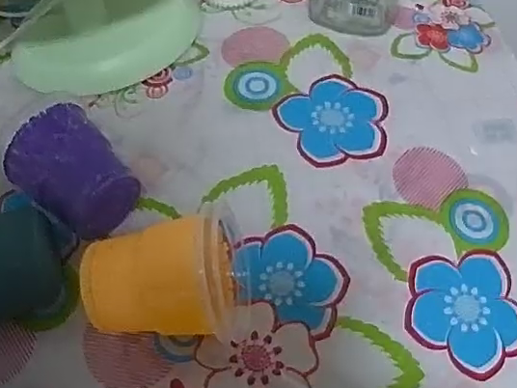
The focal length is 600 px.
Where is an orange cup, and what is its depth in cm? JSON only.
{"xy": [166, 280], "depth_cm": 30.1}
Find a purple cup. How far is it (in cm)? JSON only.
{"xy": [59, 158], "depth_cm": 35.7}
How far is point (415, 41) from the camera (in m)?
0.473
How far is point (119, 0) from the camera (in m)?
0.502
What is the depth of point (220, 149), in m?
0.424
